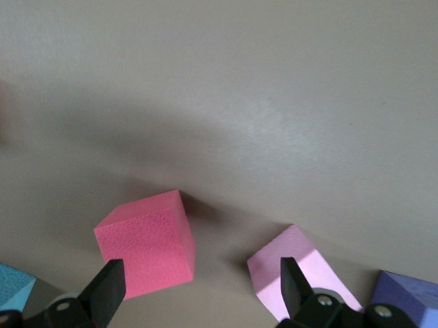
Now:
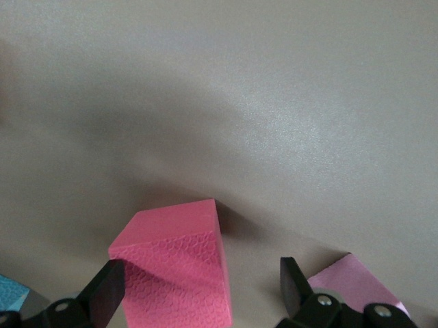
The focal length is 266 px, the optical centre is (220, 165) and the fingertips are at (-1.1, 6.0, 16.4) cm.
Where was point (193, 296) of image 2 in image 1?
[160, 259]
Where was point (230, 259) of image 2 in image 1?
[197, 237]
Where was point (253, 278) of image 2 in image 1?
[216, 251]
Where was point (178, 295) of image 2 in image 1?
[148, 259]
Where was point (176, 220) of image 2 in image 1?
[147, 206]
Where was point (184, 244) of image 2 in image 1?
[149, 220]
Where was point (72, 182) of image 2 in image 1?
[64, 186]
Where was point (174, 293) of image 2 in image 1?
[145, 258]
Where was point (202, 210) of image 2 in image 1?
[167, 197]
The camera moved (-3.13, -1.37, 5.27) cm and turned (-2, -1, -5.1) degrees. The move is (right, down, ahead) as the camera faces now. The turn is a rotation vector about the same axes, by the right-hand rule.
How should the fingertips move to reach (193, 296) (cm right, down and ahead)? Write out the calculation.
Same point in image 1: (160, 259)
Lens distortion: small
Corrected for the turn = (160, 259) rotated by (2, 1, 5.1) degrees = (158, 243)
Shift in y = 243 - 296 = -53 px
Pixels from centre = 243 - 165 = 78 px
Depth = (focal length * move down - pixels from centre * move ahead) / shift = (266 * (-1.37) - 78 * 5.27) / (-53) = (-364.42 - 411.06) / (-53) = -775.48 / (-53) = 14.6 cm
Right of the camera = (x - centre x) * depth / focal length = (193 - 220) * 14.6 / 266 = -1.5 cm
Down from the camera = (y - centre y) * depth / focal length = (296 - 165) * 14.6 / 266 = 7.2 cm
Offset = (right, down, depth) - fingertips = (-1.5, 7.2, 14.6) - (-1.1, 6.0, 16.4) = (-0.4, 1.2, -1.8) cm
If I closed now, would that point be between the fingertips? maybe
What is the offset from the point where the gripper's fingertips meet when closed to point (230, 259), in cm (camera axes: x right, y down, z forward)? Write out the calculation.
Same point in image 1: (197, 237)
Lens distortion: small
Corrected for the turn = (197, 237) rotated by (2, 1, 5.1) degrees = (196, 225)
Shift in x = 196 - 230 = -34 px
Pixels from centre = 196 - 220 = -24 px
Depth = (focal length * move right - pixels from centre * move ahead) / shift = (266 * (-3.13) - (-24) * 5.27) / (-34) = (-832.58 - (-126.48)) / (-34) = -706.1 / (-34) = 20.8 cm
Right of the camera = (x - centre x) * depth / focal length = (230 - 220) * 20.8 / 266 = 0.8 cm
Down from the camera = (y - centre y) * depth / focal length = (259 - 165) * 20.8 / 266 = 7.4 cm
Offset = (right, down, depth) - fingertips = (0.8, 7.4, 20.8) - (-1.1, 6.0, 16.4) = (1.9, 1.4, 4.4) cm
If I closed now, would that point be between the fingertips? no
